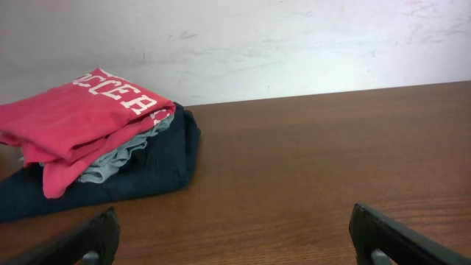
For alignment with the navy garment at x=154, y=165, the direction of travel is left.
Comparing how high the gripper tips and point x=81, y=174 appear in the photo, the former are lower.
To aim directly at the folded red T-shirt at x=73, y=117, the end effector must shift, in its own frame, down.
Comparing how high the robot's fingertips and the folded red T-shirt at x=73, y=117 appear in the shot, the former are lower.
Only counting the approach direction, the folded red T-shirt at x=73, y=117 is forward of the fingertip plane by 21.5 cm.
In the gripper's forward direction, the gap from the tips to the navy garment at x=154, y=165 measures 21.8 cm.
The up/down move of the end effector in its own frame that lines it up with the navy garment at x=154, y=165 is 12.3 cm down.
